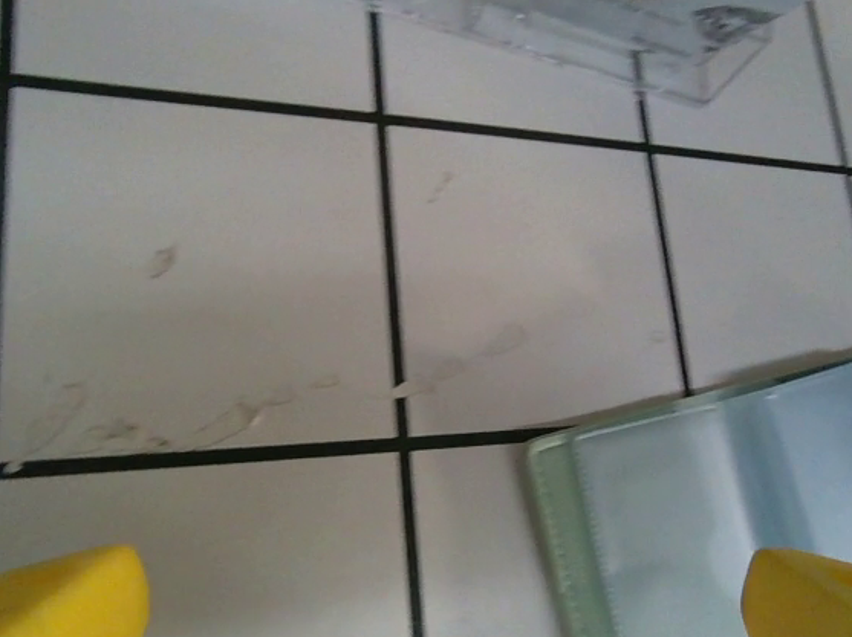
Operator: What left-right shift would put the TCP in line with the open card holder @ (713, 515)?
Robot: 8.4 centimetres right
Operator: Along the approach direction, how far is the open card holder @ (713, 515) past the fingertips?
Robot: 7.5 centimetres
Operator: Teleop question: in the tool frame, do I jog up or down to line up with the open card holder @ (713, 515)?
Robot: down
